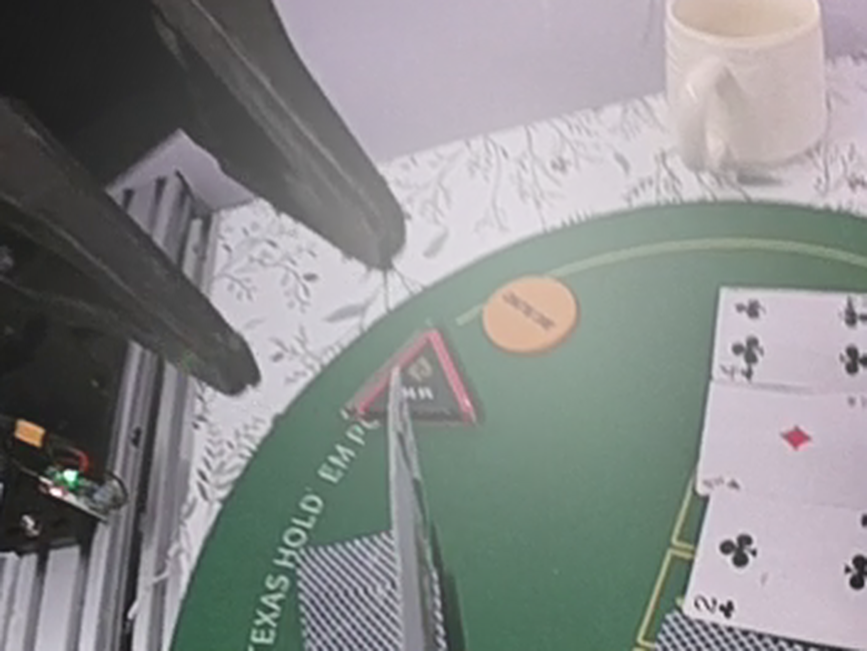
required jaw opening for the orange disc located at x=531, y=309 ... 4.9 cm
